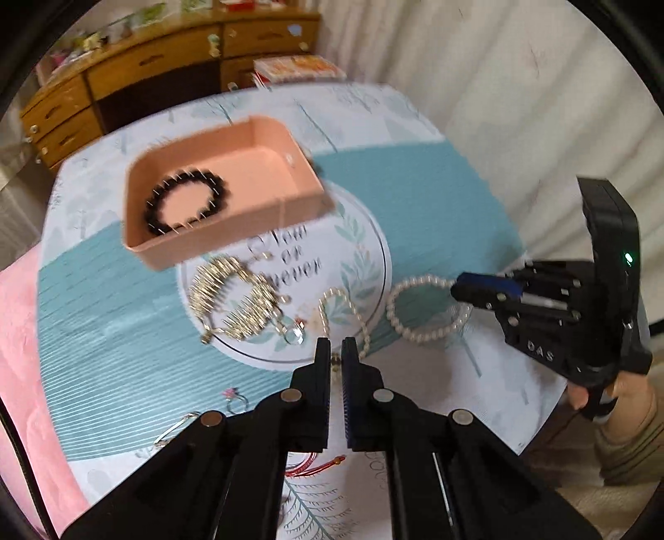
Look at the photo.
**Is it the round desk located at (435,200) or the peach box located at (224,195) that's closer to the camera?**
the peach box

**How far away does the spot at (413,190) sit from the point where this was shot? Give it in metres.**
approximately 0.299 metres

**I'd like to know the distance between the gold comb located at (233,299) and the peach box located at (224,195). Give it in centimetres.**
approximately 11.3 centimetres

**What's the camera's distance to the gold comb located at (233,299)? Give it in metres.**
approximately 0.208 metres

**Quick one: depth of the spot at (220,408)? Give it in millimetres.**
approximately 173 millimetres

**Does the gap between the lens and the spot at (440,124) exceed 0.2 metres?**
yes

